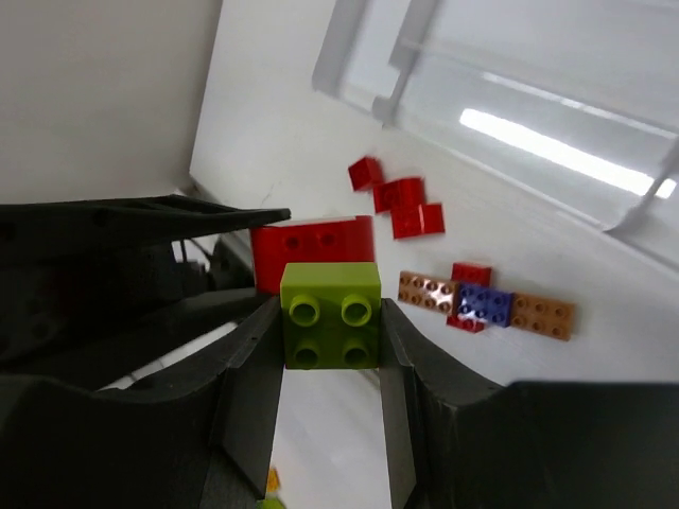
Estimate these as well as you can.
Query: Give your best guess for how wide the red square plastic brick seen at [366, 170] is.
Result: 0.037 m
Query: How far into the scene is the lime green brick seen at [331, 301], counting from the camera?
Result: 0.131 m
